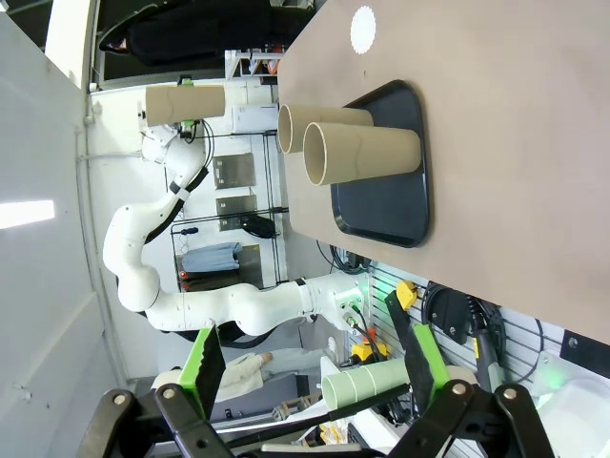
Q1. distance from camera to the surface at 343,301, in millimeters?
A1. From the viewpoint of this photo, the surface at 343,301 is 1005 millimeters away.

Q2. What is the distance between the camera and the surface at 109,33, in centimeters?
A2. Looking through the camera, the surface at 109,33 is about 188.4 centimeters away.

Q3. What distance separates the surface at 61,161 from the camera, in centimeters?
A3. Looking through the camera, the surface at 61,161 is about 292.8 centimeters away.

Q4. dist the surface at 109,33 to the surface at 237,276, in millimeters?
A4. A straight line from the surface at 109,33 to the surface at 237,276 would be 2998 millimeters long.

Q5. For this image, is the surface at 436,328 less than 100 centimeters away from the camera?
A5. yes

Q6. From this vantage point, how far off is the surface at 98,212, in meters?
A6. The z-distance from the camera to the surface at 98,212 is 3.819 meters.

